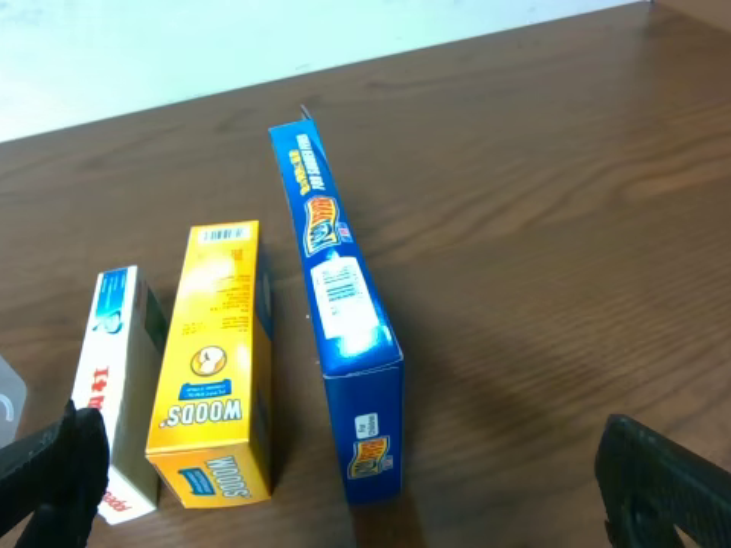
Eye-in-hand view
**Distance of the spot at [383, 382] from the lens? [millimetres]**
Approx. 161 mm

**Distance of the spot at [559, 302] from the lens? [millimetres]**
Approx. 291 mm

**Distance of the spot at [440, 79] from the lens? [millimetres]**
Approx. 517 mm

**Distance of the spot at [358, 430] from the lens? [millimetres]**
Approx. 176 mm

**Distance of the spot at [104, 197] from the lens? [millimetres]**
Approx. 425 mm

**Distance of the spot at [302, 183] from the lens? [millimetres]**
Approx. 225 mm

